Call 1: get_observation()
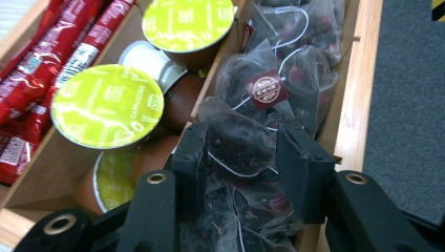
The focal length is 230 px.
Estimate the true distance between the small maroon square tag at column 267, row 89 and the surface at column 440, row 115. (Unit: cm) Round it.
roughly 107 cm
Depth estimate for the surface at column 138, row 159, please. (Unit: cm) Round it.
roughly 13 cm
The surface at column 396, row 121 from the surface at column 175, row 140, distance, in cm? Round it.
roughly 100 cm
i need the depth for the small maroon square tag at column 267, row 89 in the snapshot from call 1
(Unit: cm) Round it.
roughly 13 cm
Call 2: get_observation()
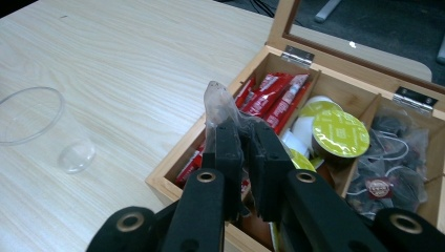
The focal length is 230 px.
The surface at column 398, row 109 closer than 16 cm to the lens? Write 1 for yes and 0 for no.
0
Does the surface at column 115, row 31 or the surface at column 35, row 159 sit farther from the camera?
the surface at column 115, row 31
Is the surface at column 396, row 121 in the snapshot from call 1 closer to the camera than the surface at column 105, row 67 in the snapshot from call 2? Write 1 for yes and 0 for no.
0
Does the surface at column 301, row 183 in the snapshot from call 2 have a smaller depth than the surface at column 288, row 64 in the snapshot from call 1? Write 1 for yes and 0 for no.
1
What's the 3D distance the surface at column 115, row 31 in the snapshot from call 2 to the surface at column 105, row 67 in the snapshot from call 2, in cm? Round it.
roughly 11 cm
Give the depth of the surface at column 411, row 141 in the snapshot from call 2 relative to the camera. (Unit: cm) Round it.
roughly 23 cm
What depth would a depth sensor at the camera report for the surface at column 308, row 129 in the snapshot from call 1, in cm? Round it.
roughly 13 cm
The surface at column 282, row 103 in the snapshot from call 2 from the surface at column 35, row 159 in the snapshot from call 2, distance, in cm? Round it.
roughly 32 cm
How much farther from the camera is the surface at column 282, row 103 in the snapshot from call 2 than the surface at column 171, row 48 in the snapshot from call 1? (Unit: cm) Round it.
13 cm
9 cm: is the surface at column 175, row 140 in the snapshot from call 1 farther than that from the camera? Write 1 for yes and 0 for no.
1
